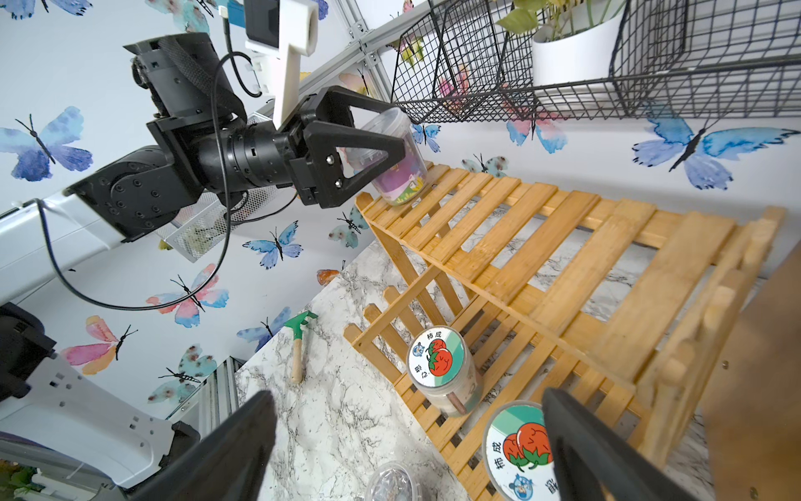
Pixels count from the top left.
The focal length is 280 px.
the cup at (403, 184) in-plane fingertip correction: 1 mm left, 18 mm up
the cup at (403, 184) depth from viewpoint: 272 mm
